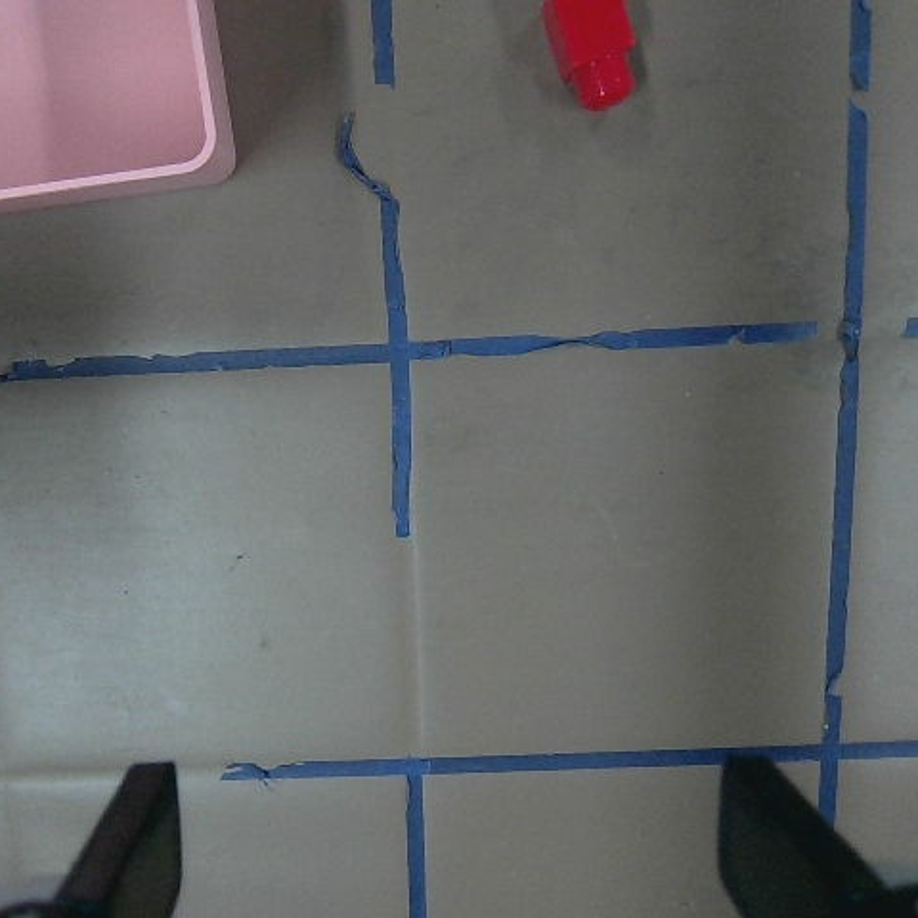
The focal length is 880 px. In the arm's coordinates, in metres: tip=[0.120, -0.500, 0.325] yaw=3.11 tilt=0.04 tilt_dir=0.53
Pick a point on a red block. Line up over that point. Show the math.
Red block: at (590, 46)
Where the gripper would land: (423, 496)
Offset right in the picture ≈ 0.081 m
Offset up in the picture ≈ 0.219 m
Picture right, in the arm's axes = (cos(yaw), sin(yaw)) = (cos(3.11), sin(3.11)) = (-1.000, 0.032)
Picture up, in the arm's axes = (-sin(yaw), cos(yaw)) = (-0.032, -1.000)
Move = offset right × picture right + offset up × picture up = 0.081 × (-1.000, 0.032) + 0.219 × (-0.032, -1.000) = (-0.088, -0.216) m
Goal = tip + move = (0.120, -0.500) + (-0.088, -0.216) = (0.032, -0.716) m
Length of the move = √((-0.088)² + (-0.216)²) = 0.233 m
Already lined up (within 0.02 m)? 0.233 ≥ 0.02, so no
